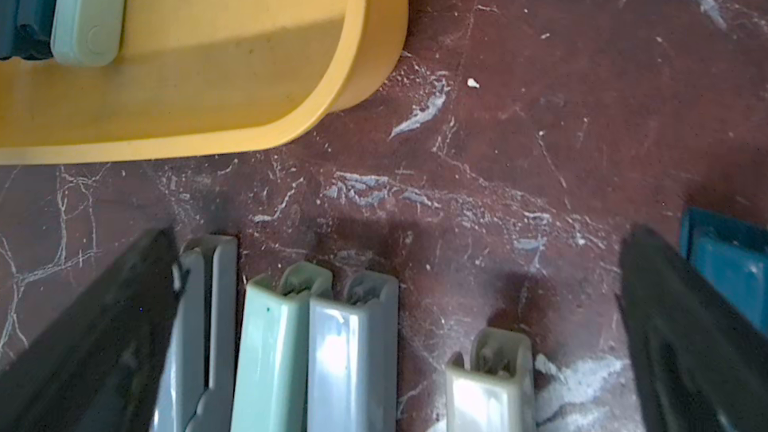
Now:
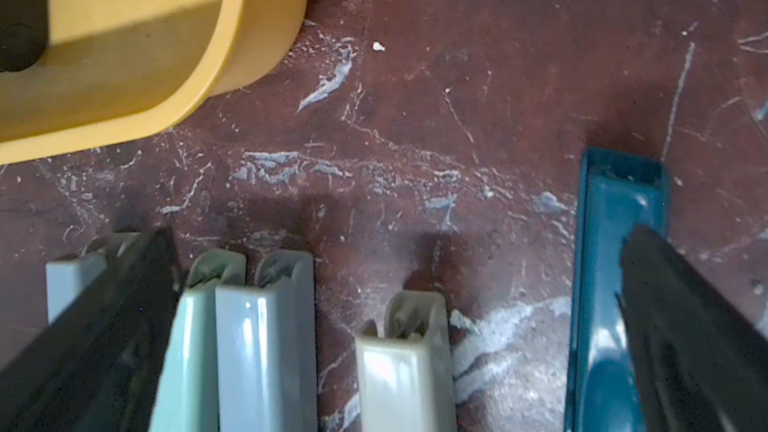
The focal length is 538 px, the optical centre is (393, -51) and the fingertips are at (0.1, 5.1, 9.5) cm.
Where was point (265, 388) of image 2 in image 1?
[353, 403]
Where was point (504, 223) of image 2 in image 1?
[596, 273]
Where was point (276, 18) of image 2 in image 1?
[382, 46]
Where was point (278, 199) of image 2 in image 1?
[366, 221]
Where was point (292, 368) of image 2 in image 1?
[376, 389]
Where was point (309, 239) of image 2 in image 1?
[394, 263]
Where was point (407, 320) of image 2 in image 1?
[493, 357]
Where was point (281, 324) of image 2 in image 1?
[370, 343]
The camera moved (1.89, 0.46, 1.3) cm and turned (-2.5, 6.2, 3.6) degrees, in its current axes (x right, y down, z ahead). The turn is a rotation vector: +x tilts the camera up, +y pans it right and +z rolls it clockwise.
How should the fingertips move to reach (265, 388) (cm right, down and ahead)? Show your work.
In image 1: (353, 403)
Lens distortion: small
Corrected for the turn = (353, 403) rotated by (2.5, -6.2, -3.6) degrees = (324, 372)
Parallax in x = 324 - 265 = 59 px
Pixels from centre = 324 - 393 = -69 px
Depth = (focal length · move right - pixels from centre · move ahead) / parallax = (538 · 1.89 - (-69) · 1.3) / 59 = (1016.82 - (-89.7)) / 59 = 1106.52 / 59 = 18.8 cm
Right of the camera ≈ -4.5 cm
Down from the camera ≈ 14.4 cm
Offset = (right, down, depth) - fingertips = (-4.5, 14.4, 18.8) - (0.1, 5.1, 9.5) = (-4.6, 9.3, 9.3) cm
Is that point where the fingertips would close? no
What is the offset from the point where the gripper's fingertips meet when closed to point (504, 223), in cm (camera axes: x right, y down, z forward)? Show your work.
In image 1: (596, 273)
Lens distortion: small
Corrected for the turn = (596, 273) rotated by (2.5, -6.2, -3.6) degrees = (546, 221)
Parallax in x = 546 - 504 = 42 px
Pixels from centre = 546 - 393 = 153 px
Depth = (focal length · move right - pixels from centre · move ahead) / parallax = (538 · 1.89 - 153 · 1.3) / 42 = (1016.82 - 198.9) / 42 = 817.92 / 42 = 19.5 cm
Right of the camera ≈ 4.1 cm
Down from the camera ≈ 9.3 cm
Offset = (right, down, depth) - fingertips = (4.1, 9.3, 19.5) - (0.1, 5.1, 9.5) = (4.0, 4.2, 10.0) cm
Is that point where the fingertips would close? no
